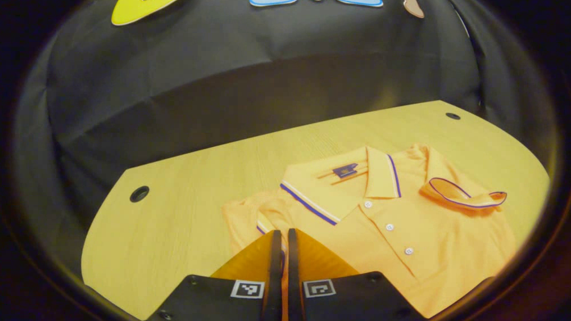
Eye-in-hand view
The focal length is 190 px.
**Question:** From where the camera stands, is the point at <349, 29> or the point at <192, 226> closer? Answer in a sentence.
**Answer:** Comparing the point at <349, 29> and the point at <192, 226>, the smaller distance from the camera belongs to the point at <192, 226>.

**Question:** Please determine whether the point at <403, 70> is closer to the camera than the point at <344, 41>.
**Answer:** No

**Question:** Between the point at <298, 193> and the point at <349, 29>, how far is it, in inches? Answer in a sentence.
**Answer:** As the crow flies, the point at <349, 29> to the point at <298, 193> is 17.7 inches.

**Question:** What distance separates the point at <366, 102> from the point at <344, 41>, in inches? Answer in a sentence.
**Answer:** As the crow flies, the point at <366, 102> to the point at <344, 41> is 7.9 inches.

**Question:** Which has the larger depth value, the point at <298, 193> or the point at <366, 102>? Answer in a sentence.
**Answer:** Between the point at <298, 193> and the point at <366, 102>, the more distant from the lens is the point at <366, 102>.

